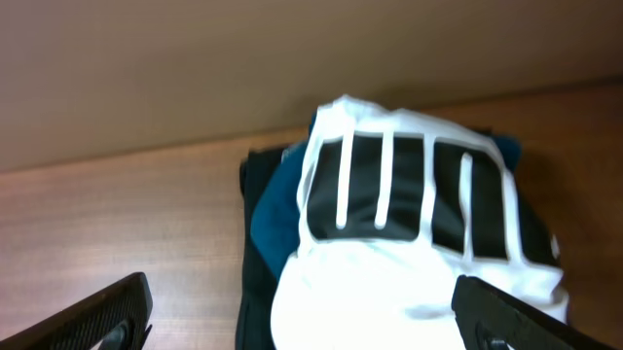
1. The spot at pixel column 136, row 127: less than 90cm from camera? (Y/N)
Y
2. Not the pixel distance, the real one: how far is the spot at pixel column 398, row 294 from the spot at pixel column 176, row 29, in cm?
roughly 25.6cm
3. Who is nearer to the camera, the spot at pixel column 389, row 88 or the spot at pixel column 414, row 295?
the spot at pixel column 414, row 295
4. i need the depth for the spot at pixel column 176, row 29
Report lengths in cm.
roughly 25.0cm
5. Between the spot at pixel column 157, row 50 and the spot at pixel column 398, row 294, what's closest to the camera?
the spot at pixel column 398, row 294
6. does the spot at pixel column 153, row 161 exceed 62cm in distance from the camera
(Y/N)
N
